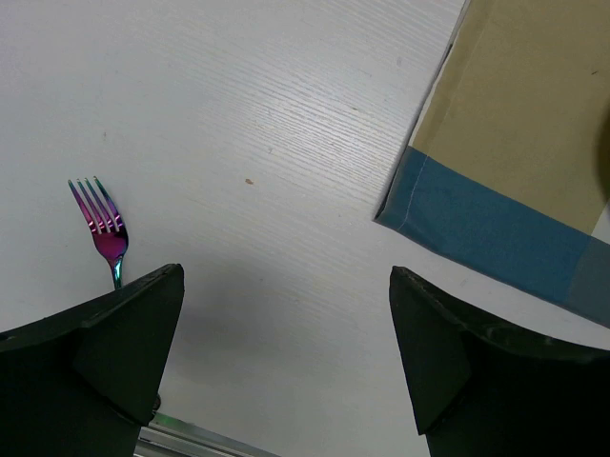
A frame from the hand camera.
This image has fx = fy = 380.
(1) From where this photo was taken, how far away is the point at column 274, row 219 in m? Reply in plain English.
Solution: The range from the camera to the point at column 274, row 219 is 0.301 m.
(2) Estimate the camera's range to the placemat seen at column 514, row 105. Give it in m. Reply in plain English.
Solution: The placemat seen at column 514, row 105 has a depth from the camera of 0.303 m.
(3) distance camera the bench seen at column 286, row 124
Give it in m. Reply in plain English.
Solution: From where the picture was taken, the bench seen at column 286, row 124 is about 0.294 m away.
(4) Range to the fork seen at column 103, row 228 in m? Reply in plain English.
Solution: The depth of the fork seen at column 103, row 228 is 0.291 m.
